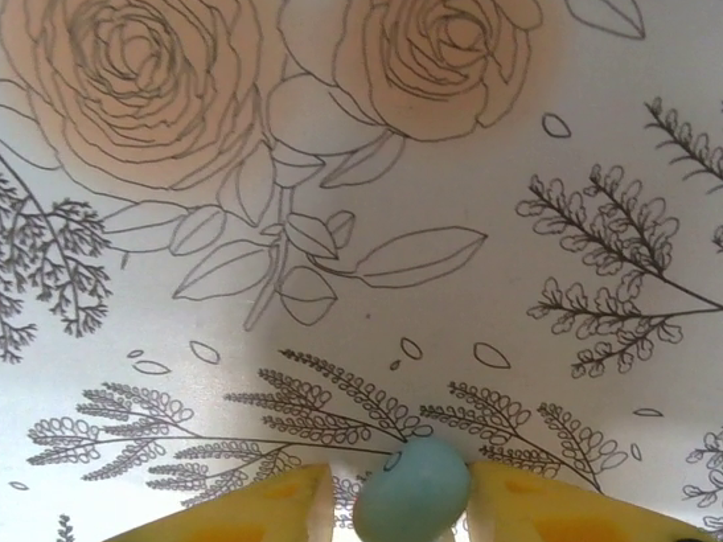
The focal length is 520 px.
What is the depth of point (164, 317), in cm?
8.5
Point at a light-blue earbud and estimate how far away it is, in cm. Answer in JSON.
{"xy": [413, 496], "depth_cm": 8.4}
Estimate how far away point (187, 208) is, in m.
0.08
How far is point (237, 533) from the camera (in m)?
0.07
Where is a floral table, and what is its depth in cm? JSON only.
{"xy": [364, 171], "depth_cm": 7.6}
